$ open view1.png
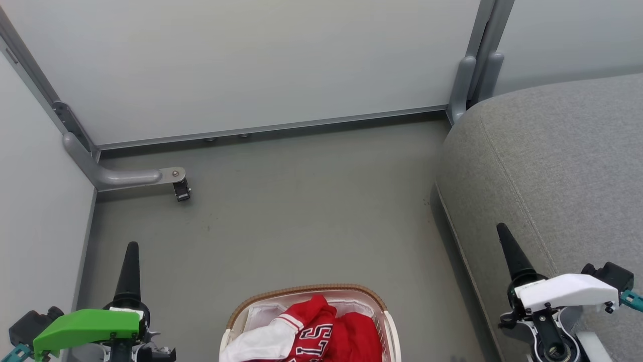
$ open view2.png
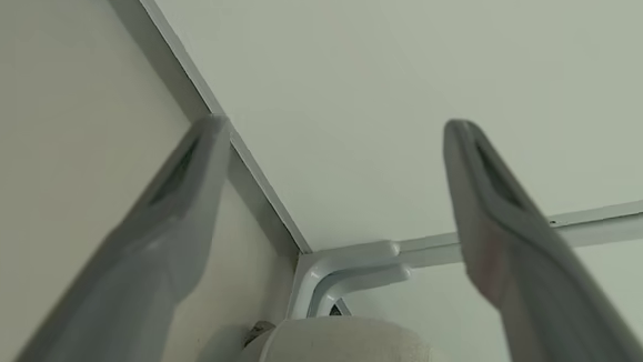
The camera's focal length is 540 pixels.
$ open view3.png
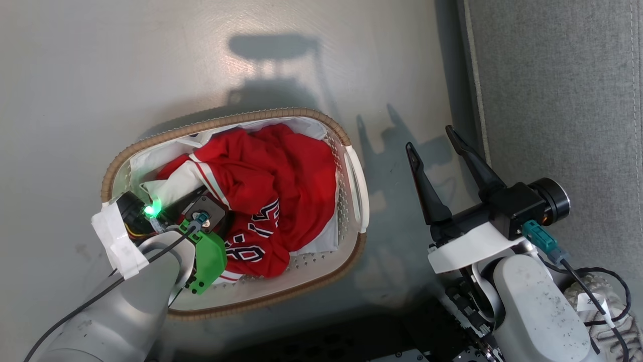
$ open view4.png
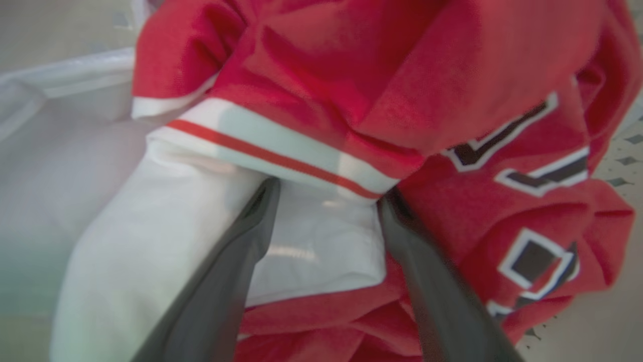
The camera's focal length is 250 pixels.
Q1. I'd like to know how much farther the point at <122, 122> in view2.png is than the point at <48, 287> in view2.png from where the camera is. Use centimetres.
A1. About 17.0 centimeters.

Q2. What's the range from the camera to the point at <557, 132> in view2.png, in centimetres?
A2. About 79.1 centimeters.

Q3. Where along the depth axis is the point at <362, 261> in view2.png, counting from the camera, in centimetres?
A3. About 102.4 centimeters.

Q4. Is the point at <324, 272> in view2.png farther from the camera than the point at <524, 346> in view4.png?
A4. Yes.

